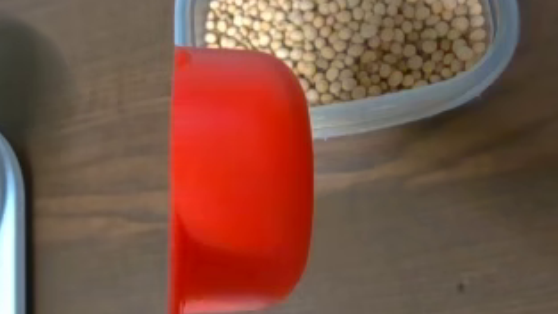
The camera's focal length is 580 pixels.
> What's the range from the camera to the point at (426, 175) in cm?
I'd estimate 33.6 cm.
> The point at (184, 63) is how far from the camera in cm?
10.5 cm.
> Verify: the point at (373, 75) has smaller depth from the camera than the point at (93, 256). True or false?
True.
> What distance separates the point at (47, 179) from the camera in cm?
That's 37.7 cm.
> What's the distance to the point at (81, 123) from the camera position in cm?
Depth: 38.5 cm.
> how far away is the point at (118, 247) from the camera in this shot
[cm]
About 35.3 cm.
